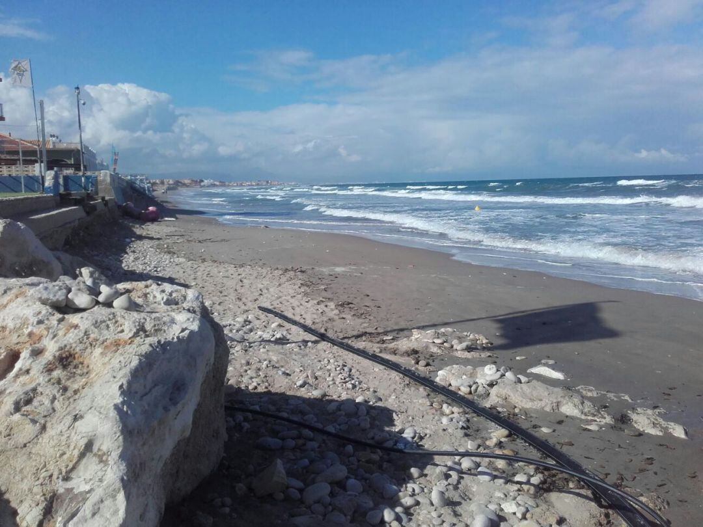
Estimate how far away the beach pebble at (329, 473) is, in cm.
372.1
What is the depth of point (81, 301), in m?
3.02
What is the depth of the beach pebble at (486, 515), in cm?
345.7
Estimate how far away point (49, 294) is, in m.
2.97
